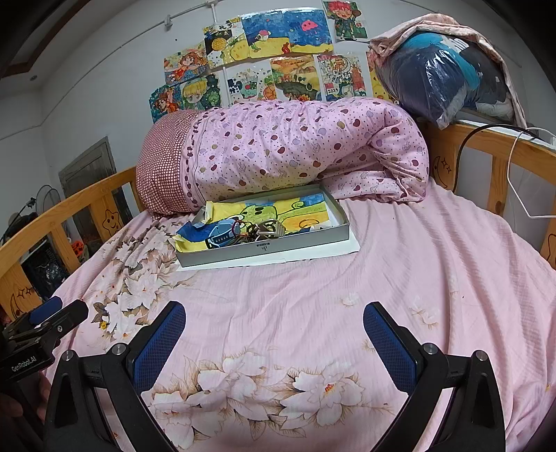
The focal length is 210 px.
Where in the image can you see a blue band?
(222, 235)

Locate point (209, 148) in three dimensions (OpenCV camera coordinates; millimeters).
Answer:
(-191, -273, 563)

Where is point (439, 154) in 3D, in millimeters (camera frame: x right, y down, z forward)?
(476, -253, 441)

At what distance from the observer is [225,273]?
0.371 metres

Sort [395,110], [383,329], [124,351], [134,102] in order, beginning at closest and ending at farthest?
[124,351]
[383,329]
[395,110]
[134,102]

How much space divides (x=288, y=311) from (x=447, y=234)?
0.306 metres

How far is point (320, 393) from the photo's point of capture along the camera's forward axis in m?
0.160

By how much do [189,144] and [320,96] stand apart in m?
0.861

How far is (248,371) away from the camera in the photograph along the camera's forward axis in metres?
0.198

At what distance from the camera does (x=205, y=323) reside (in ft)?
0.890

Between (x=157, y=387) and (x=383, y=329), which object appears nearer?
(x=383, y=329)

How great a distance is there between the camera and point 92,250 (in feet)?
5.496

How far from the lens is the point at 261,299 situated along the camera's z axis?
297mm

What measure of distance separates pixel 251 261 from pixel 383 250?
233 millimetres

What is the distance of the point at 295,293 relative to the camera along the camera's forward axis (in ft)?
0.968

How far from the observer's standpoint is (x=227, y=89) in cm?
99.5

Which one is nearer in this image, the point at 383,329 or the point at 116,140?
the point at 383,329

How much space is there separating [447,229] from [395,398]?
0.313 meters
